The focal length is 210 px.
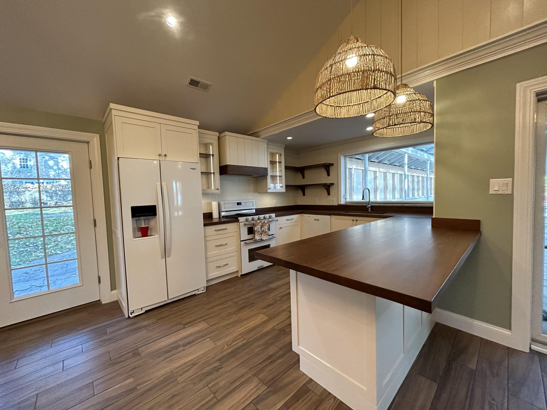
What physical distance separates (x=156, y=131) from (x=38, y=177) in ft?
4.47

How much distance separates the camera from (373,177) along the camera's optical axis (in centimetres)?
399

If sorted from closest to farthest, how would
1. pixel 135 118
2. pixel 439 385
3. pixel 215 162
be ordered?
1. pixel 439 385
2. pixel 135 118
3. pixel 215 162

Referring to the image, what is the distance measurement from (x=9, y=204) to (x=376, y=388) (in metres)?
3.58

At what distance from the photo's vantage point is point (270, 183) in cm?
416

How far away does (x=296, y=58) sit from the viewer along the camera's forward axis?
2.84 meters

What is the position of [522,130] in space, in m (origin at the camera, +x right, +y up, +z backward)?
(1.83, 0.55, -1.57)

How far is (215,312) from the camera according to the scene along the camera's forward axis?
2.32 metres

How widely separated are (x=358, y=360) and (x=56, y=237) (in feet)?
10.7

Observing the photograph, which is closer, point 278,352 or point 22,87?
point 278,352

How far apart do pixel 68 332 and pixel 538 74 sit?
178 inches

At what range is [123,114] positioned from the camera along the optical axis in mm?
2248

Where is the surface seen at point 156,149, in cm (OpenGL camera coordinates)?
(-134, 64, -244)

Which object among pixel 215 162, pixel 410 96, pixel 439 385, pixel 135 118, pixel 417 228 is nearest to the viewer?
pixel 439 385

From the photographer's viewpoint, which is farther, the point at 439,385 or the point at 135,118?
the point at 135,118

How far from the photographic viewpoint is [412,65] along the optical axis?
2105 millimetres

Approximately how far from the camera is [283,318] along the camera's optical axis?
2.15 meters

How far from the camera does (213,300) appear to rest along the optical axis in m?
2.59

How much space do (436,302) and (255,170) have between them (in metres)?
3.31

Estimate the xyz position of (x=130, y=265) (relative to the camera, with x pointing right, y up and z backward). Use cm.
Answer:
(-154, -65, -229)

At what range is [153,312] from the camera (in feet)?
7.88

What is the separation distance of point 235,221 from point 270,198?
1.46 metres

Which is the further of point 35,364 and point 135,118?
point 135,118
